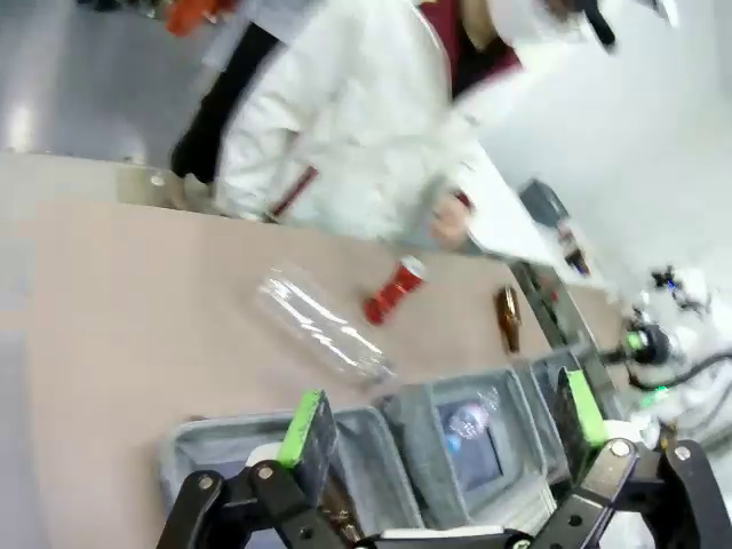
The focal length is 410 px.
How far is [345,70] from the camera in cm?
65.7

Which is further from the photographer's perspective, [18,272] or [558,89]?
[558,89]

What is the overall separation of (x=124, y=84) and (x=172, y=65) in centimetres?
42.9

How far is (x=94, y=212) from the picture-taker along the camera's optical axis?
495mm

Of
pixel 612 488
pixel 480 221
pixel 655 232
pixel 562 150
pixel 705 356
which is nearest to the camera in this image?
pixel 612 488

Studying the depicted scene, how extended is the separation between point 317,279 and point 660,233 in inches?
123.19

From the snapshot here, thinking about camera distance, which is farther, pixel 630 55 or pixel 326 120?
pixel 630 55

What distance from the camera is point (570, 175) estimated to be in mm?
2645

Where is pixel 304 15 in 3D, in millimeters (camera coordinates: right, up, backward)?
(-182, 784, -1044)

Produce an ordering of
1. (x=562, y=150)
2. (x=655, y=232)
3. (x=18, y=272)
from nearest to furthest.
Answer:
(x=18, y=272), (x=562, y=150), (x=655, y=232)

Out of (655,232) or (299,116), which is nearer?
(299,116)

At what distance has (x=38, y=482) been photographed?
0.282 m

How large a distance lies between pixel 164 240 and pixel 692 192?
3469 millimetres

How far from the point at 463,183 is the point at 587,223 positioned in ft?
7.497

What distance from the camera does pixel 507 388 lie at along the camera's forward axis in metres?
0.739

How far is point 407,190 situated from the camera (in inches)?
33.31

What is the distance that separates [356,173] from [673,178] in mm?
3073

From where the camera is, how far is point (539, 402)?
2.504 ft

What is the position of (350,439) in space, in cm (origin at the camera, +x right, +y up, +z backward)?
(-2.1, -21.5, -53.4)

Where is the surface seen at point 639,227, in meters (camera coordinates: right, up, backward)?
(2.194, 0.430, -2.809)

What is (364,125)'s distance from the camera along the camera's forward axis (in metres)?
0.718

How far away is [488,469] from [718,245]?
300.3 cm

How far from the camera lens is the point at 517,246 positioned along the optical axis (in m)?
1.410
